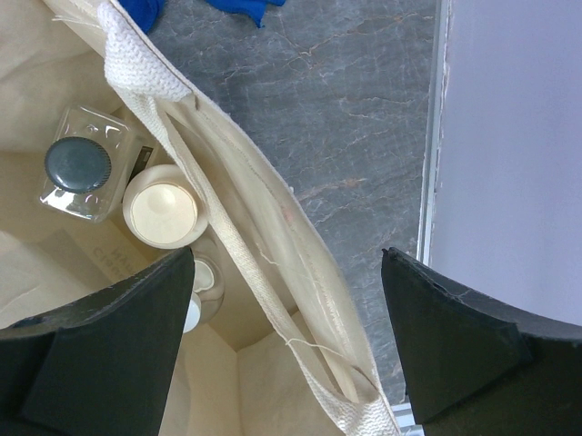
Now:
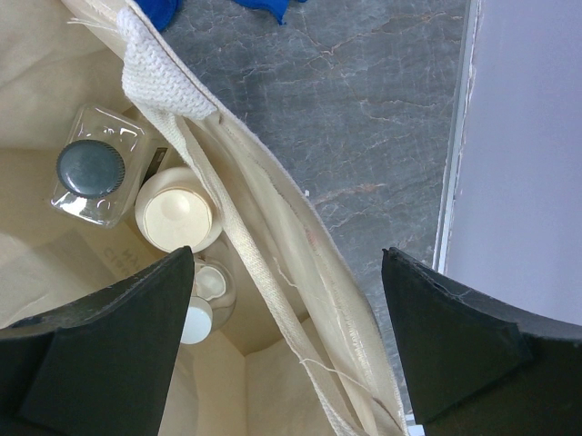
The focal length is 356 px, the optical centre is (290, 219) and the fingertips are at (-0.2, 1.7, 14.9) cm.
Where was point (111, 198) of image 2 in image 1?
[98, 194]
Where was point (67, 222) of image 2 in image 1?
[56, 221]
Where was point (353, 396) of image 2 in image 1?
[334, 367]
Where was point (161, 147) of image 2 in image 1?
[146, 146]
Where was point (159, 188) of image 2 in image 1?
[145, 184]
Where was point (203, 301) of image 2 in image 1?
[193, 293]
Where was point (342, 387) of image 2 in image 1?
[324, 360]
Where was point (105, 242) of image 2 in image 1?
[94, 241]
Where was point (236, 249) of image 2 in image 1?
[222, 242]
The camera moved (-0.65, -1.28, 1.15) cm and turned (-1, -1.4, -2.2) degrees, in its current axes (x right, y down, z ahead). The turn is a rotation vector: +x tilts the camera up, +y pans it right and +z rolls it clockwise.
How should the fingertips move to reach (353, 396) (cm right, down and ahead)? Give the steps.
Match in image 1: (334, 367)
Lens distortion: small
Corrected for the turn = (334, 367) rotated by (1, 1.4, 2.2) degrees = (337, 362)
Disparity in y = 362 - 396 = -34 px
Pixels from centre = 362 - 219 = 143 px
Depth = (focal length * move down - pixels from centre * move ahead) / disparity = (356 * (-1.28) - 143 * 1.15) / (-34) = (-455.68 - 164.45) / (-34) = -620.13 / (-34) = 18.2 cm
Right of the camera ~ 3.2 cm
Down from the camera ~ 9.2 cm
Offset = (right, down, depth) - fingertips = (3.2, 9.2, 18.2) - (-0.2, 1.7, 14.9) = (3.4, 7.5, 3.3) cm
If I closed now, would that point be between the fingertips? no
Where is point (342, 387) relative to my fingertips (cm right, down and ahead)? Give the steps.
Match in image 1: (324, 360)
Lens distortion: small
Corrected for the turn = (324, 360) rotated by (1, 1.4, 2.2) degrees = (327, 355)
Disparity in y = 355 - 387 = -32 px
Pixels from centre = 355 - 219 = 136 px
Depth = (focal length * move down - pixels from centre * move ahead) / disparity = (356 * (-1.28) - 136 * 1.15) / (-32) = (-455.68 - 156.4) / (-32) = -612.08 / (-32) = 19.1 cm
Right of the camera = (x - centre x) * depth / focal length = (342 - 290) * 19.1 / 356 = 2.8 cm
Down from the camera = (y - centre y) * depth / focal length = (387 - 219) * 19.1 / 356 = 9.0 cm
Offset = (right, down, depth) - fingertips = (2.8, 9.0, 19.1) - (-0.2, 1.7, 14.9) = (3.0, 7.3, 4.2) cm
If I closed now, would that point be between the fingertips? no
